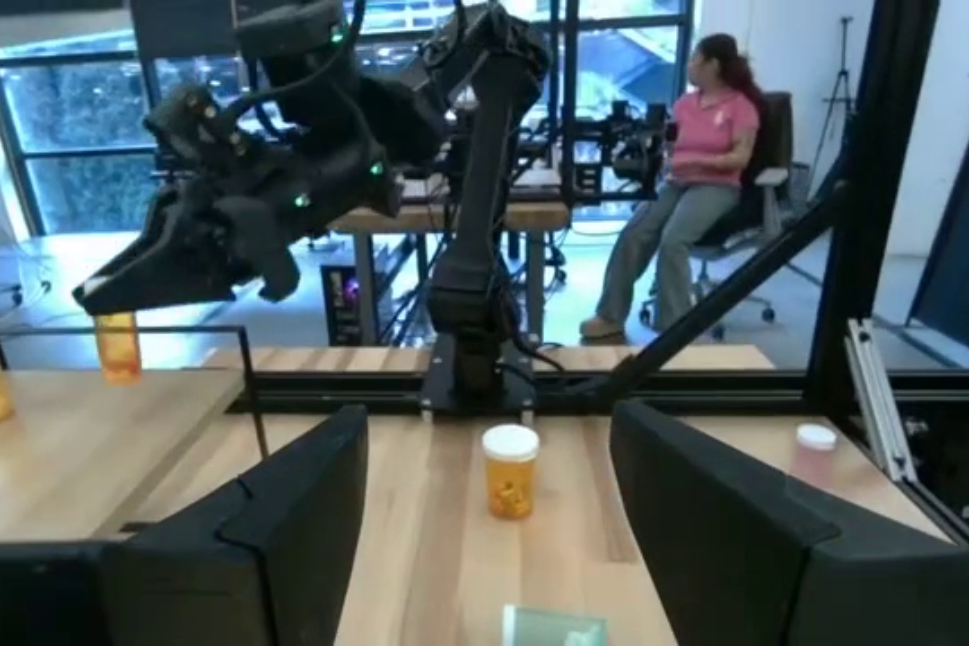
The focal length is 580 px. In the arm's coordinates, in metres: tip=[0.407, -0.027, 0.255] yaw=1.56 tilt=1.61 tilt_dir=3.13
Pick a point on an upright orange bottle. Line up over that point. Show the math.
Upright orange bottle: pixel (510, 471)
Going straight down, the gripper lands: below the picture
Error right in the picture ≈ 0.044 m
Error up in the picture ≈ 0.307 m
Picture right, in the arm's axes = (cos(yaw), sin(yaw)) = (cos(1.56), sin(1.56)) = (0.011, 1.000)
Picture up, in the arm's axes = (-sin(yaw), cos(yaw)) = (-1.000, 0.011)
Move = error right × picture right + error up × picture up = 0.044 × (0.011, 1.000) + 0.307 × (-1.000, 0.011) = (-0.307, 0.047) m
Goal = tip + move = (0.407, -0.027) + (-0.307, 0.047) = (0.100, 0.020) m
Length of the move = √((-0.307)² + 0.047²) = 0.311 m
Lined up before the move (within 0.02 m)? 0.311 ≥ 0.02, so no
